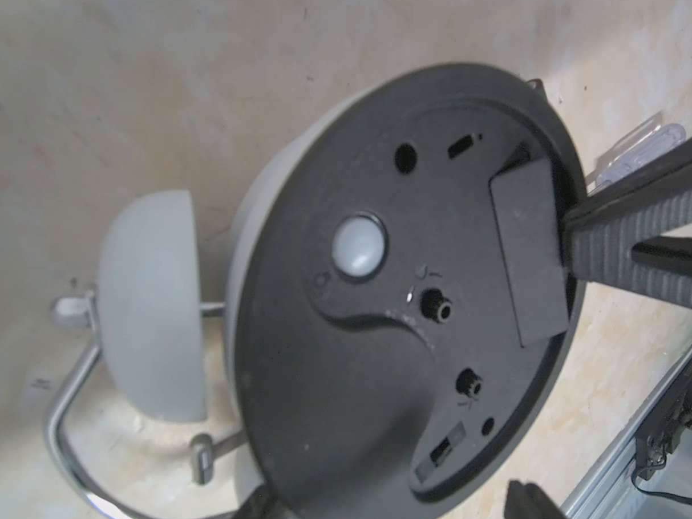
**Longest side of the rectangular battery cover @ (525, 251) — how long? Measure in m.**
approximately 0.049 m

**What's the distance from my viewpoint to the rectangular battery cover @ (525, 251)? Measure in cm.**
approximately 10.2 cm

